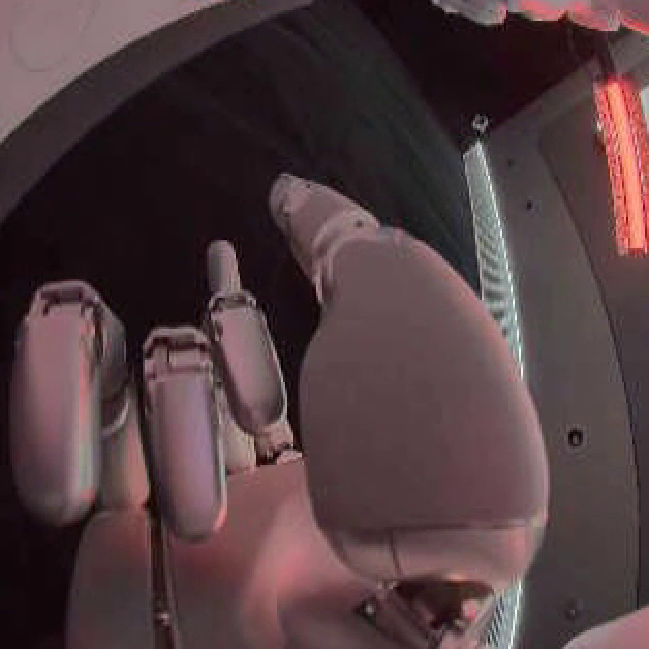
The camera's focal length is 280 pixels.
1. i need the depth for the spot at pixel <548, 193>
~1.58 m
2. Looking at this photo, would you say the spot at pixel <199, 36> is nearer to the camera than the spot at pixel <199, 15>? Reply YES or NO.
NO
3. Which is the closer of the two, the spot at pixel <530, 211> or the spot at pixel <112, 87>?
the spot at pixel <112, 87>
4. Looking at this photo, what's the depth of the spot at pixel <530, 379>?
~1.29 m
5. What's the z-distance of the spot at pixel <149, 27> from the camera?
~0.16 m
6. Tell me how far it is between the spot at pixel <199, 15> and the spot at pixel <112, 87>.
~0.13 m
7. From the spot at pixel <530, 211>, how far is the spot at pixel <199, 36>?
~2.24 m
